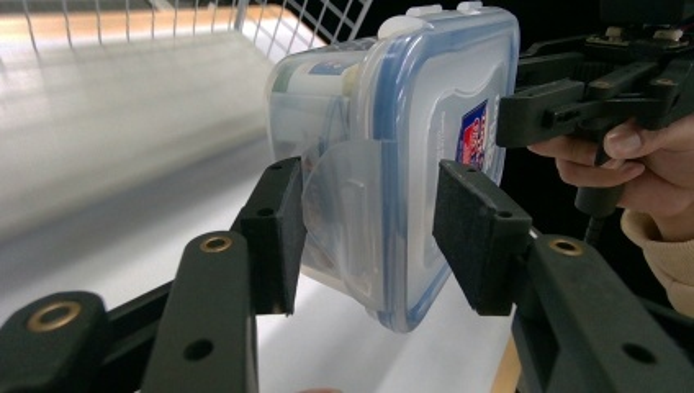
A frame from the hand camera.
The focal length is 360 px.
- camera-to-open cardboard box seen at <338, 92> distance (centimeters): Open cardboard box not found
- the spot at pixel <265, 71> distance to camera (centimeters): 42.3
